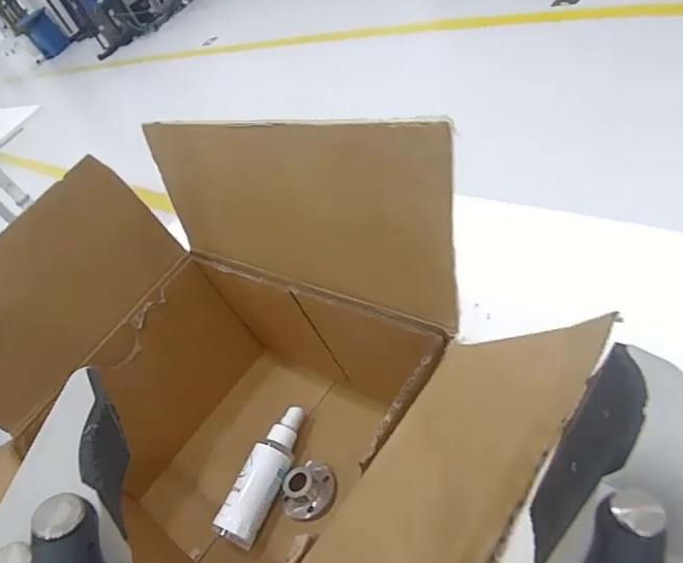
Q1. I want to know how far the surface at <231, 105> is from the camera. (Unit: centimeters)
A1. approx. 291.6cm

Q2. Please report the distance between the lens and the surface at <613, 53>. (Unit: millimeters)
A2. approx. 1836mm

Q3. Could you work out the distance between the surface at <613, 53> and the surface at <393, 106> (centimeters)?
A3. approx. 84.4cm

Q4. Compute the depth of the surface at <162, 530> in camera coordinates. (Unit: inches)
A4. approx. 18.1in

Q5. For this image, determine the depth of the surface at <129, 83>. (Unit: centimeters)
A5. approx. 402.2cm

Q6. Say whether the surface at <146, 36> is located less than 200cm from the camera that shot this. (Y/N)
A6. N

